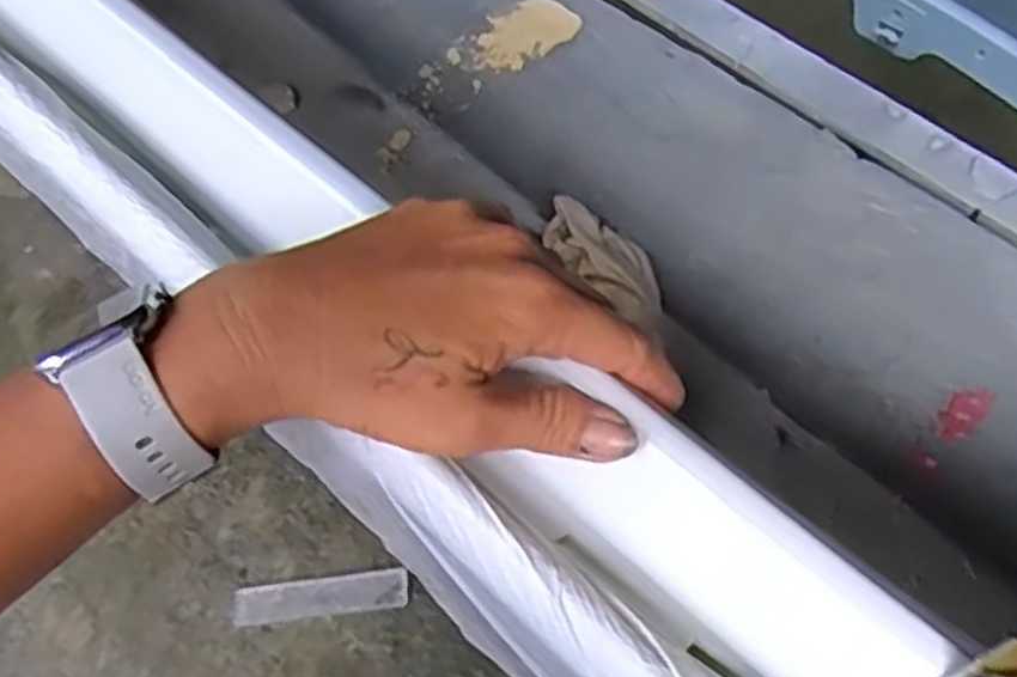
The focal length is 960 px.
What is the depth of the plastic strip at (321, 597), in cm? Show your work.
Edges: (232, 610), (409, 587)
True size ≈ 26.0 cm
Apparent size = √((409 - 232)² + (610 - 587)²) = 178 px
Depth = focal length × true size / apparent size = 960 × 26.0 / 178 = 140.2 cm
